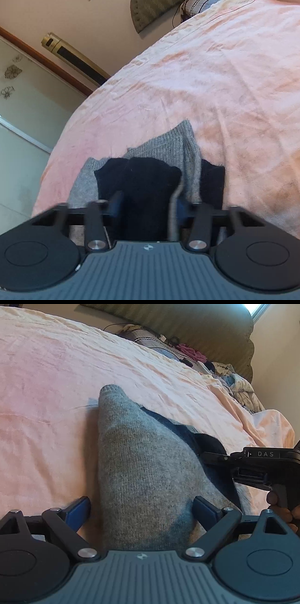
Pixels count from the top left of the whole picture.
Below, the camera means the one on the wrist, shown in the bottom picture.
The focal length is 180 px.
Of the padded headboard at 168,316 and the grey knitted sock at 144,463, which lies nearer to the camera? The grey knitted sock.
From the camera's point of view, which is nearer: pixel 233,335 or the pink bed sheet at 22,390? The pink bed sheet at 22,390.
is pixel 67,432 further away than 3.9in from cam Yes.
